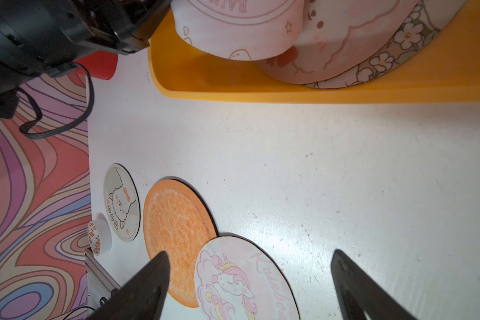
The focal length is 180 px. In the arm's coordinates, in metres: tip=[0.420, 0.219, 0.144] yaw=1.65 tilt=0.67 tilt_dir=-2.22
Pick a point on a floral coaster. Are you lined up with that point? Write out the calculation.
Floral coaster: at (400, 42)
Spot straight below the gripper: (314, 201)
Gap right in the image ~ 0.072 m
Gap up in the image ~ 0.141 m
Image right, in the arm's axes = (cos(yaw), sin(yaw)) = (cos(1.65), sin(1.65)) = (-0.079, 0.997)
Image up, in the arm's axes = (-sin(yaw), cos(yaw)) = (-0.997, -0.079)
Move = gap right * image right + gap up * image up = 0.072 * (-0.079, 0.997) + 0.141 * (-0.997, -0.079) = (-0.146, 0.061) m
Target = tip + move = (0.420, 0.219) + (-0.146, 0.061) = (0.274, 0.280) m
Distance to move = sqrt((-0.146)**2 + 0.061**2) = 0.158 m
Lined up (within 0.02 m)? 0.158 >= 0.02, so no
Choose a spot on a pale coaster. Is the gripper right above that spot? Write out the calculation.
Pale coaster: at (338, 50)
Spot straight below the gripper: (314, 201)
Gap right in the image ~ 0.024 m
Gap up in the image ~ 0.145 m
Image right, in the arm's axes = (cos(yaw), sin(yaw)) = (cos(1.65), sin(1.65)) = (-0.079, 0.997)
Image up, in the arm's axes = (-sin(yaw), cos(yaw)) = (-0.997, -0.079)
Move = gap right * image right + gap up * image up = 0.024 * (-0.079, 0.997) + 0.145 * (-0.997, -0.079) = (-0.146, 0.012) m
Target = tip + move = (0.420, 0.219) + (-0.146, 0.012) = (0.274, 0.231) m
Distance to move = sqrt((-0.146)**2 + 0.012**2) = 0.146 m
Lined up (within 0.02 m)? 0.146 >= 0.02, so no
